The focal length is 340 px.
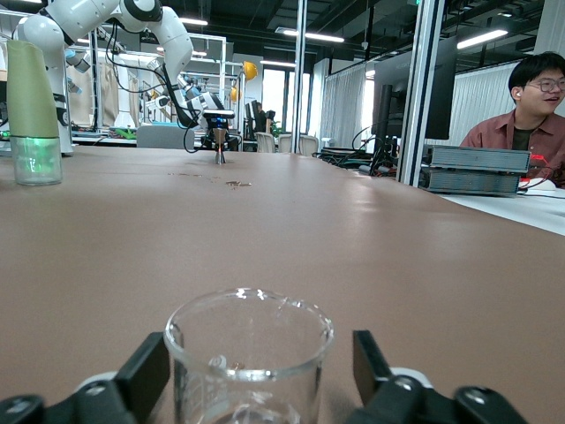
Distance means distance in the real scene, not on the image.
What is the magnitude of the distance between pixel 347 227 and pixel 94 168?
0.734 metres

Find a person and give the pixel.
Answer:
(531, 115)

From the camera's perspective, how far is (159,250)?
0.332 meters

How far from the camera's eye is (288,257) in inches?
13.29

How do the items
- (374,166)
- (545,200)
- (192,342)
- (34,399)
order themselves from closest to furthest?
1. (34,399)
2. (192,342)
3. (545,200)
4. (374,166)

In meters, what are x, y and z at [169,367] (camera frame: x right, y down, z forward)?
(-0.051, 0.069, 0.152)

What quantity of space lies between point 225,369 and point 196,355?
3.1 cm

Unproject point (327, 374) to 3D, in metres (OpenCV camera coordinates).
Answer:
(0.023, 0.084, 0.178)

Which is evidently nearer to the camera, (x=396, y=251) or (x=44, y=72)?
(x=396, y=251)

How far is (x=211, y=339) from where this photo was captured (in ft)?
0.451

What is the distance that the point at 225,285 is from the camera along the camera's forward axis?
269mm

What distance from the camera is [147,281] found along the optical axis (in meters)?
0.267

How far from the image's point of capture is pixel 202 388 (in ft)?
0.354

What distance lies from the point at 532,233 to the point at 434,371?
0.418 m

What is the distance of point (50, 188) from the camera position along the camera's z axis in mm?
592

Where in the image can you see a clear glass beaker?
(249, 353)

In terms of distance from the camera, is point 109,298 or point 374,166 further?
point 374,166

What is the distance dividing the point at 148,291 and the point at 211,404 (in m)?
0.163

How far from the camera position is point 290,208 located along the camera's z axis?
55.9cm
